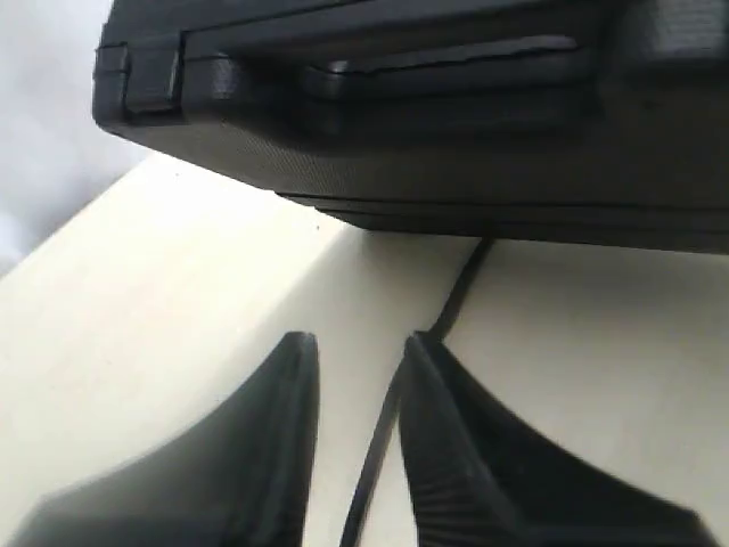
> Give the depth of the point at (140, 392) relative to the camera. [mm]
Looks like 343 mm.
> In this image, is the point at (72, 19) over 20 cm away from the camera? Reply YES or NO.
YES.
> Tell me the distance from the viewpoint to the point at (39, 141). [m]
0.458 m, roughly.
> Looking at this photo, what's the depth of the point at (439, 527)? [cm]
Depth: 8.1 cm.
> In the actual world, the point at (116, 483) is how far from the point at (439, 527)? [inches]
It comes to 1.8 in.
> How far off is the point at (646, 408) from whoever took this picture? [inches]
9.5 in.
